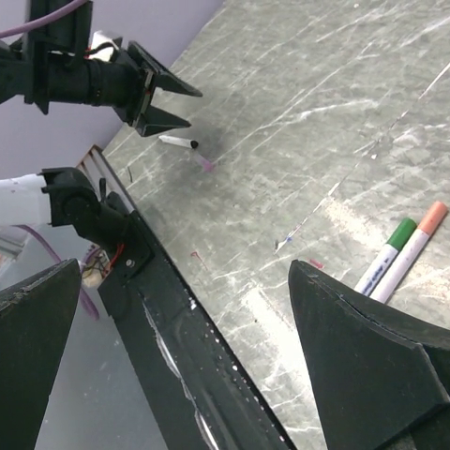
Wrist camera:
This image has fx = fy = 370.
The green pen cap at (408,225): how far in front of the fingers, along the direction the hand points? 0.131 m
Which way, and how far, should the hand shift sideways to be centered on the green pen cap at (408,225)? right by 0.197 m
